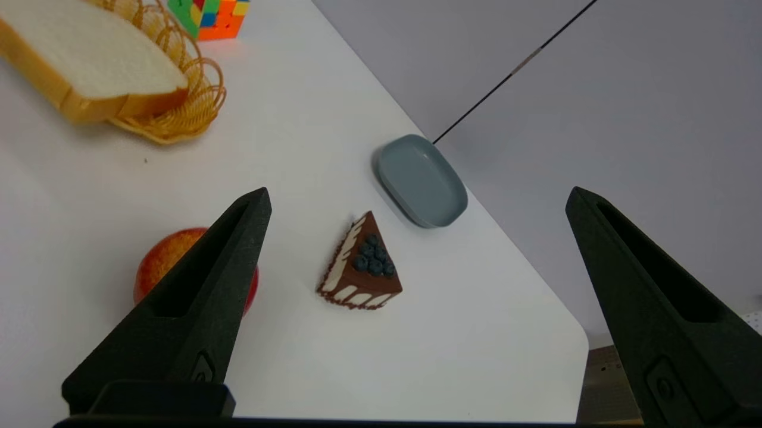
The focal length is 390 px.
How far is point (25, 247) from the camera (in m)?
0.257
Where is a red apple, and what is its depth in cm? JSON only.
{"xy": [168, 251], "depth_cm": 24.5}
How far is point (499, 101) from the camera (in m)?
0.526
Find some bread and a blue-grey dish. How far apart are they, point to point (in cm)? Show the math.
Bread: at (93, 64), depth: about 26.4 cm
Blue-grey dish: at (421, 182), depth: about 54.1 cm
Offset across the image: about 25.9 cm
Depth offset = 54.1 - 26.4 = 27.7 cm
Total distance = sqrt(offset across the image^2 + depth offset^2) = sqrt(25.9^2 + 27.7^2) = 37.9 cm
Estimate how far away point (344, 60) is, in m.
0.583
